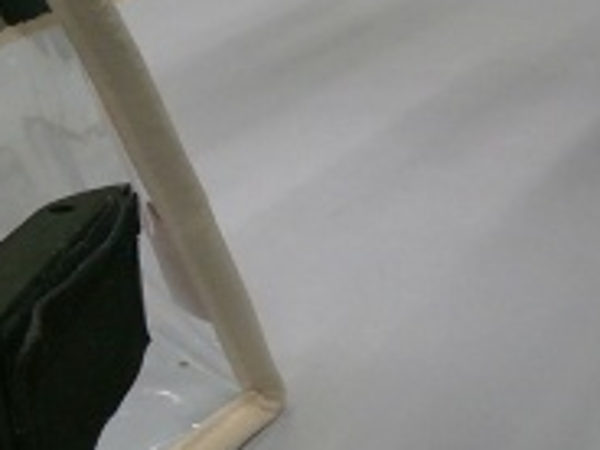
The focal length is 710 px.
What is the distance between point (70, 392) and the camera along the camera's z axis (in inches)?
3.22

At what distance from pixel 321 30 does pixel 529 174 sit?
194 millimetres

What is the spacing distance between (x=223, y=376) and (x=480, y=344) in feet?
0.24

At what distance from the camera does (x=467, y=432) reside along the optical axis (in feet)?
0.57

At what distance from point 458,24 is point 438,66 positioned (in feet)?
0.21

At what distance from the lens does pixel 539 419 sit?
0.17m

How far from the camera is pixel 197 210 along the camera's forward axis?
15.5cm

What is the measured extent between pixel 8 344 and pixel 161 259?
104 mm

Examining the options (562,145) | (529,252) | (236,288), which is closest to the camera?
(236,288)

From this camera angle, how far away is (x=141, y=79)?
0.449 ft

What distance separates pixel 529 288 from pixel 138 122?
0.13m

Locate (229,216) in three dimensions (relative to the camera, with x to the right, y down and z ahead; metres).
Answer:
(-0.025, -0.003, 0.267)

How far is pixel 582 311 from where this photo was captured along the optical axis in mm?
202

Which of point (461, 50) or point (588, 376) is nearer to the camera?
point (588, 376)

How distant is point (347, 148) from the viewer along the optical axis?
29.9 centimetres

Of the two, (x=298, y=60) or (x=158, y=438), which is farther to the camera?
(x=298, y=60)

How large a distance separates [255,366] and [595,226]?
12.8cm

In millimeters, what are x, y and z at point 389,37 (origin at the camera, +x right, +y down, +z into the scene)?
(51, -105, 395)

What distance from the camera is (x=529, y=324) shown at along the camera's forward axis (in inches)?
7.91

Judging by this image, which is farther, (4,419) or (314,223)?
(314,223)

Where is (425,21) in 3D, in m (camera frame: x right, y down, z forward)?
(0.074, -0.120, 0.411)

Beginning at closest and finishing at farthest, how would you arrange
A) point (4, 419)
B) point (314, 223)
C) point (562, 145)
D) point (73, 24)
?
1. point (4, 419)
2. point (73, 24)
3. point (314, 223)
4. point (562, 145)

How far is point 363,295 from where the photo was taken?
22.2 centimetres
